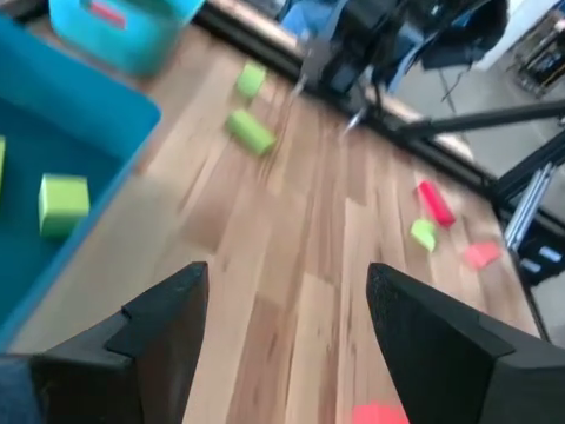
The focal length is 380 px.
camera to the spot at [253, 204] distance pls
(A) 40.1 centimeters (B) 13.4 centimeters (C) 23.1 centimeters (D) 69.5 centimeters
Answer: A
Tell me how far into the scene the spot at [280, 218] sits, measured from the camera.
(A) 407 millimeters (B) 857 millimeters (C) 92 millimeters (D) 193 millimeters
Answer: A
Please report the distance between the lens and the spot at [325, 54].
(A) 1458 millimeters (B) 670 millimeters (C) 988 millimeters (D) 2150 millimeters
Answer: B
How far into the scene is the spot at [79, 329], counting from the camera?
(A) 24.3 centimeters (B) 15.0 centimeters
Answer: A
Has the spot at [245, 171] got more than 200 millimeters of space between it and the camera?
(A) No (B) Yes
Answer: B
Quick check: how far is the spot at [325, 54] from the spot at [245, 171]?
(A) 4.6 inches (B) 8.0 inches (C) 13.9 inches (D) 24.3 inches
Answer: C
